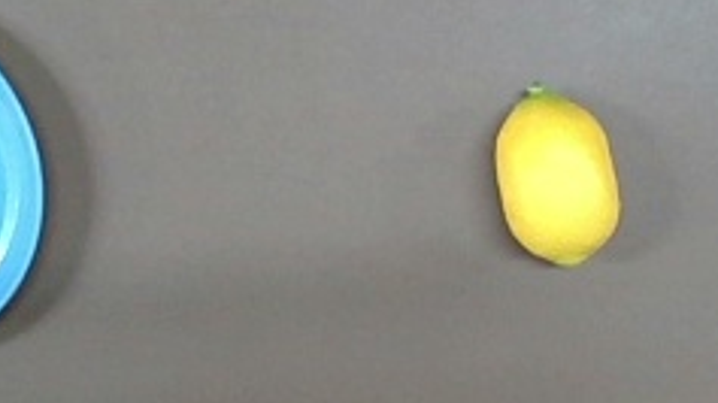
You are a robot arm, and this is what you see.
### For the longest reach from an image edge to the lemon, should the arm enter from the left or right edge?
left

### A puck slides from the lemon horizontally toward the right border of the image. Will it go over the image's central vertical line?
no

